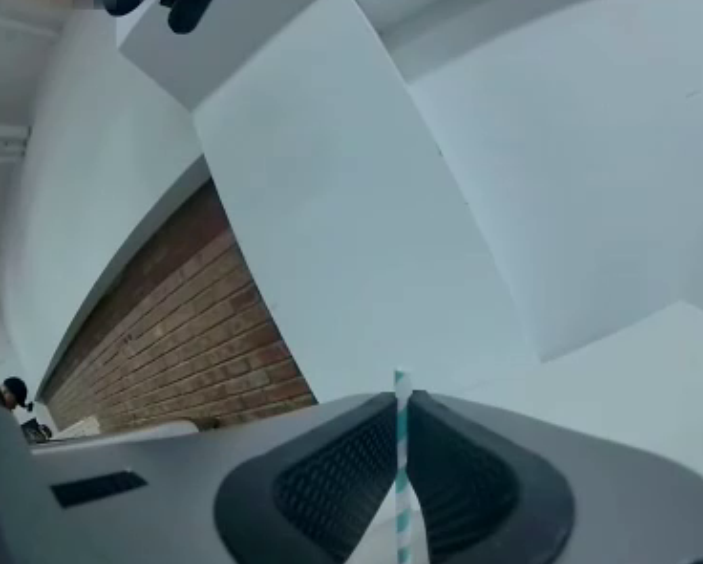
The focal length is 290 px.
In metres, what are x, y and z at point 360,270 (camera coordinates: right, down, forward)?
(0.013, -0.017, 0.447)

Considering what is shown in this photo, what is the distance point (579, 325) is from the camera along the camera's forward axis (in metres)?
0.479

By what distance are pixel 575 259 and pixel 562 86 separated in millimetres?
346

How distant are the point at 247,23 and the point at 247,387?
934 mm

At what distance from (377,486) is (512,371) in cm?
36.7

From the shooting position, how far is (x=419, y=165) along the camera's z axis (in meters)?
0.371

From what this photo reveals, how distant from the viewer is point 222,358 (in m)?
0.916

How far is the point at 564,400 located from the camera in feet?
1.122

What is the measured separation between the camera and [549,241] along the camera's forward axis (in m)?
0.470

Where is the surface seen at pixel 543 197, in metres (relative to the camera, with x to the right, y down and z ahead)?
(0.362, -0.155, 0.455)

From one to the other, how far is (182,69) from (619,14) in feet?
2.981

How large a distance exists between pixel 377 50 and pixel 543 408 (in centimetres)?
59.7

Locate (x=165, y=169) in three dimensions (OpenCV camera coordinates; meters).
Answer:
(-0.487, -0.272, 0.664)

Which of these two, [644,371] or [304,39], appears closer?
[644,371]

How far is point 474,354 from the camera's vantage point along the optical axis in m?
0.402

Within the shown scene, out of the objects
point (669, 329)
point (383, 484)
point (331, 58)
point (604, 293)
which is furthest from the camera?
point (604, 293)

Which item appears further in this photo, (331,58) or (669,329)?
(331,58)

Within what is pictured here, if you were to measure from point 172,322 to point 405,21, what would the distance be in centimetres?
114.7

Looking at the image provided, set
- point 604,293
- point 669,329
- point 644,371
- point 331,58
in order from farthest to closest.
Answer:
1. point 604,293
2. point 331,58
3. point 644,371
4. point 669,329

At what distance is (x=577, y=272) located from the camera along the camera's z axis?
1.506 ft

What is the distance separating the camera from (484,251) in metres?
0.362

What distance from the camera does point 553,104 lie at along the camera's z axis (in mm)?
401
